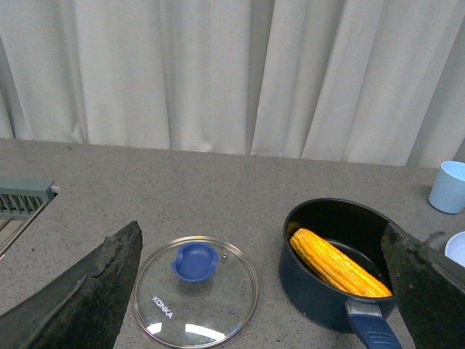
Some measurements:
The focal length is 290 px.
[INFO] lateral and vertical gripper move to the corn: Right by 0.119 m and down by 0.217 m
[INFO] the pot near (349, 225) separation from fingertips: 0.389 m
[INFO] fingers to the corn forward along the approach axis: 0.189 m
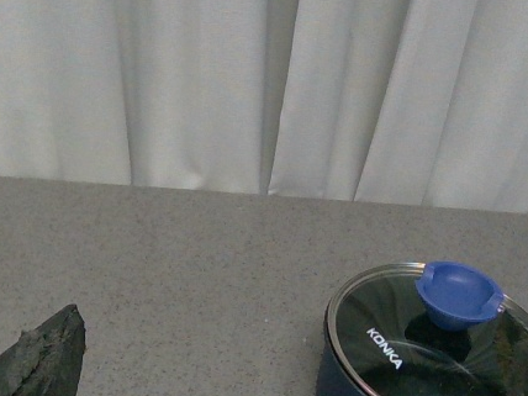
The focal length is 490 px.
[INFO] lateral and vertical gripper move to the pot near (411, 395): Right by 0.103 m and down by 0.186 m
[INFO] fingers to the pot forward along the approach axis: 0.147 m
